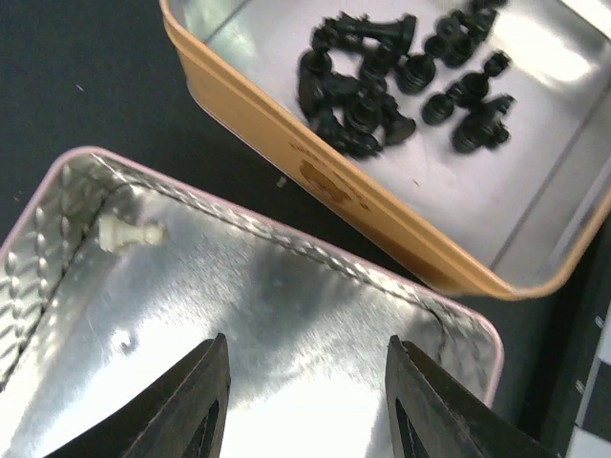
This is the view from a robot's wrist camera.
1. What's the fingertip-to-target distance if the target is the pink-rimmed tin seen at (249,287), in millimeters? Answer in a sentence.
Measured from the fingertips, the pink-rimmed tin seen at (249,287) is 81 mm away.
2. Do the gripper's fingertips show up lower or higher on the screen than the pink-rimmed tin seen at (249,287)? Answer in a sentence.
In the image, the gripper's fingertips appear lower than the pink-rimmed tin seen at (249,287).
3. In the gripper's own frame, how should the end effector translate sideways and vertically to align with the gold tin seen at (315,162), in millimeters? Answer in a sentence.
To line the gripper up with the gold tin seen at (315,162) in its own frame, it should move 2 mm to the right and 31 mm up.
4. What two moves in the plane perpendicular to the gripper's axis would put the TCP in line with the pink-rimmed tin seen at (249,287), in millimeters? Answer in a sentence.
The in-plane displacement from the gripper axis to the pink-rimmed tin seen at (249,287) amounts to 28 mm to the left and 26 mm down.
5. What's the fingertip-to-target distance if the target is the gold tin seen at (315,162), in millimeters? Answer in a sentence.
Measured from the fingertips, the gold tin seen at (315,162) is 82 mm away.
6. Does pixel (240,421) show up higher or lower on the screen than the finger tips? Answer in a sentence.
In the photo, pixel (240,421) appears lower than the finger tips.
